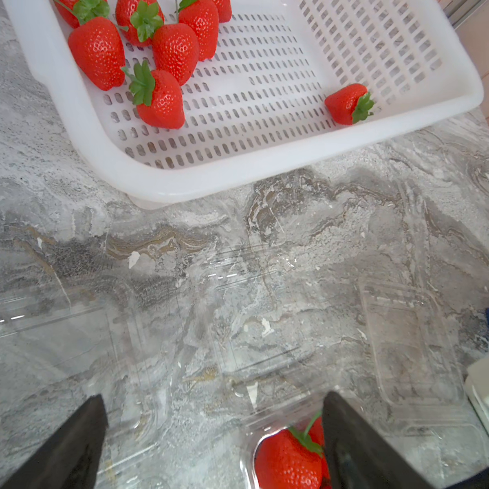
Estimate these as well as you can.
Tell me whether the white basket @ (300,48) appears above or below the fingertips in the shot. above
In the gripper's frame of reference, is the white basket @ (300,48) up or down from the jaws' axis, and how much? 142mm up
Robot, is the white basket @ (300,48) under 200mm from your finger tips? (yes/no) no
